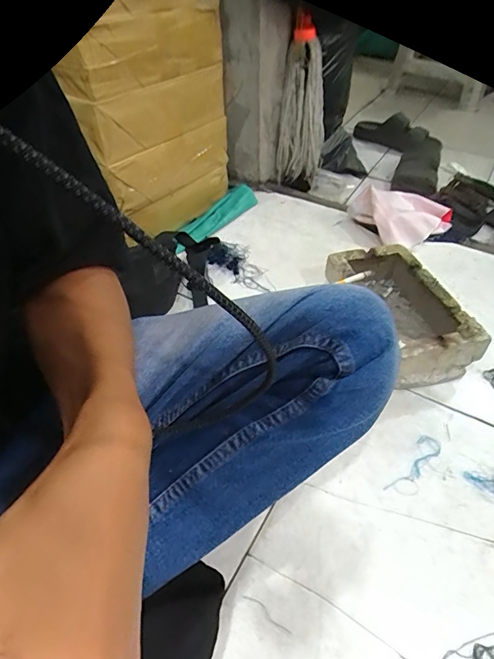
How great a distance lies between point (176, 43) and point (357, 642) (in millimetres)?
792

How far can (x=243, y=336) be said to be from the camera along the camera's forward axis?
0.335 metres

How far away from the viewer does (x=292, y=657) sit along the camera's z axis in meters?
0.361

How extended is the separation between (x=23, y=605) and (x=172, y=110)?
716 millimetres

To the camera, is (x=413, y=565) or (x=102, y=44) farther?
(x=102, y=44)

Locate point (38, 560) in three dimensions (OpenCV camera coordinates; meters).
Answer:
(-0.074, 0.082, 0.150)

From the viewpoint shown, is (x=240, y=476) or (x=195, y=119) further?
(x=195, y=119)

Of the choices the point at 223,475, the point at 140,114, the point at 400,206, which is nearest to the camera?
the point at 223,475

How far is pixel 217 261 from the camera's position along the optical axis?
73.5cm

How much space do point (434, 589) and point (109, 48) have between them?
73.1 cm

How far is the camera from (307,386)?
0.308m

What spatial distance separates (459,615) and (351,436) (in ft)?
0.716

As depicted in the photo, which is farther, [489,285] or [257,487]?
[489,285]

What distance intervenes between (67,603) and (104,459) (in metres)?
0.052

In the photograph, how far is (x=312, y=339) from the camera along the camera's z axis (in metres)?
0.304

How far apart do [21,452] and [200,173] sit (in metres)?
0.626

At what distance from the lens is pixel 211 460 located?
1.008 feet

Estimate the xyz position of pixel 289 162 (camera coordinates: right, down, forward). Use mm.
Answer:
(95, -373, 940)

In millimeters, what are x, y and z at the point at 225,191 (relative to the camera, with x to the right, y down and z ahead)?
(-44, -282, 864)

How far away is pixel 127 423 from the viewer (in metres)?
0.200

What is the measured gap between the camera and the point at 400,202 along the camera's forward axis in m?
0.831

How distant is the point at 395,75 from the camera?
1.487 meters

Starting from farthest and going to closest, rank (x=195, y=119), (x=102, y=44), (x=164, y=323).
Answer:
(x=195, y=119) → (x=102, y=44) → (x=164, y=323)
